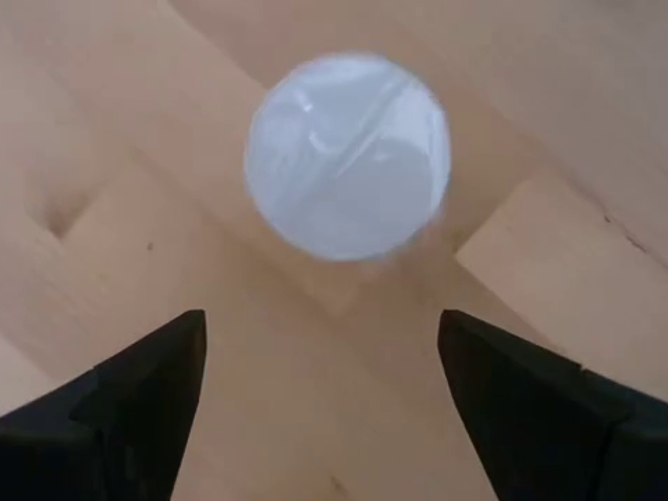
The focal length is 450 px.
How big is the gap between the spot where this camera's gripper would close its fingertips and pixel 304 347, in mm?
69

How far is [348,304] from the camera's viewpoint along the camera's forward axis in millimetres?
174

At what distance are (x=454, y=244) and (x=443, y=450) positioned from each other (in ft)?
0.26

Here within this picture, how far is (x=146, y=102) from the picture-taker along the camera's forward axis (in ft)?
0.54

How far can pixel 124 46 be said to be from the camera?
0.532 feet

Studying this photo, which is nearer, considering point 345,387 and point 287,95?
point 287,95

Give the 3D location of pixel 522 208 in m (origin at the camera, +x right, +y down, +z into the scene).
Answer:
(0.067, -0.015, 0.170)

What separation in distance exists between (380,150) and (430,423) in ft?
0.40

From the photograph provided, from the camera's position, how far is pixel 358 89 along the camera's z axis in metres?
0.10

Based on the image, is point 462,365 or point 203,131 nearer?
point 462,365

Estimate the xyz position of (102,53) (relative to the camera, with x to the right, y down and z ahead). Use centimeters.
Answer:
(-8.8, -7.5, 16.2)

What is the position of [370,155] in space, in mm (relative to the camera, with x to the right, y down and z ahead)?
(8, -21, 100)

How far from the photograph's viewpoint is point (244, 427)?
0.587 feet

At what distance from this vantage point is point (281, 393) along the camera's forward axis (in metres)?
0.18

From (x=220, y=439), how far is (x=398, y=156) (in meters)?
0.14

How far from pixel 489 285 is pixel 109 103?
0.16 metres

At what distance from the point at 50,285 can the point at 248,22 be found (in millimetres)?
129

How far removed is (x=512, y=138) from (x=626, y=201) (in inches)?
1.81

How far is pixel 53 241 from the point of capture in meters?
0.17

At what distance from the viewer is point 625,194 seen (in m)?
0.17

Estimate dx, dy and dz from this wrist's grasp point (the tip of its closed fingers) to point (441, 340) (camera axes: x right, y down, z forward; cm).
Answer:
(2.6, 0.3, 0.0)

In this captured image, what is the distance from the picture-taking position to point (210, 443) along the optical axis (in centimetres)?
18.0

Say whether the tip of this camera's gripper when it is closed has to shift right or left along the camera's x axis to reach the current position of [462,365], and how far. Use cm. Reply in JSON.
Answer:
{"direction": "right", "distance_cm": 2.7}

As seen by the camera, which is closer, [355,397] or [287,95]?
[287,95]

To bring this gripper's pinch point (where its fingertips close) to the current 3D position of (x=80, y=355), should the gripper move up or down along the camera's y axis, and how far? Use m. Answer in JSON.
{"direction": "down", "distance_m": 0.025}
